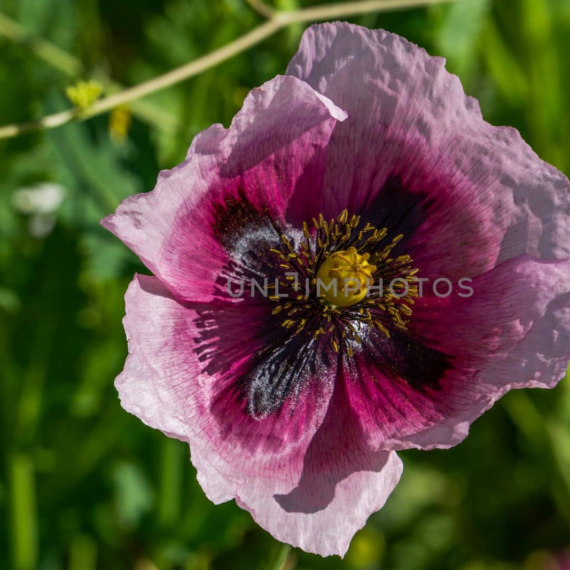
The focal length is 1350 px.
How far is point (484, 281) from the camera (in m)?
0.241
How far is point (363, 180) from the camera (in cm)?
24.9
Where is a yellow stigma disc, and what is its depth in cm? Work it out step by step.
Pixel: (345, 278)
Edge pixels: (325, 299), (367, 253)
Size in pixels = sqrt((367 - 325)^2 + (299 - 253)^2) = 62 px
Real size ≈ 1.2 cm
Distance = focal length * real size / size in pixels = 1350 * 1.2 / 62 = 26.1 cm
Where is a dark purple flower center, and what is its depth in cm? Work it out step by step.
Pixel: (343, 282)
Edge pixels: (280, 266), (416, 294)
Size in pixels = sqrt((416 - 280)^2 + (294 - 266)^2) = 139 px
Real size ≈ 2.7 cm
Distance = focal length * real size / size in pixels = 1350 * 2.7 / 139 = 26.2 cm
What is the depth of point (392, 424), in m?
0.238
